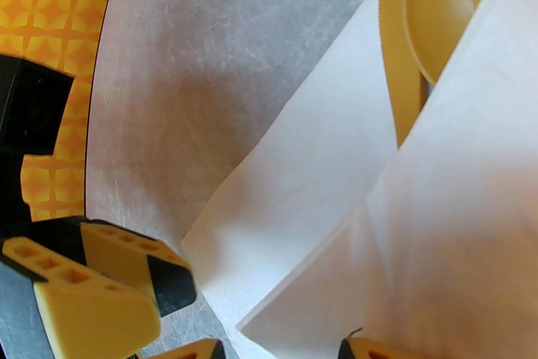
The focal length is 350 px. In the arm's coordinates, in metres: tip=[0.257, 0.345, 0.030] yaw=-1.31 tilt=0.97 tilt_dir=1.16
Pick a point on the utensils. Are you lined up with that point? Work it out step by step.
Utensils: at (437, 1)
Spot straight below the gripper: (341, 320)
Offset right in the picture ~ 0.043 m
Offset up in the picture ~ 0.089 m
Picture right, in the arm's axes = (cos(yaw), sin(yaw)) = (cos(-1.31), sin(-1.31)) = (0.258, -0.966)
Picture up, in the arm's axes = (-sin(yaw), cos(yaw)) = (0.966, 0.258)
Move = offset right * picture right + offset up * picture up = 0.043 * (0.258, -0.966) + 0.089 * (0.966, 0.258) = (0.097, -0.019) m
Goal = tip + move = (0.257, 0.345) + (0.097, -0.019) = (0.354, 0.326) m
Distance to move = sqrt(0.097**2 + (-0.019)**2) = 0.099 m
Lined up (within 0.02 m)? 0.099 >= 0.02, so no
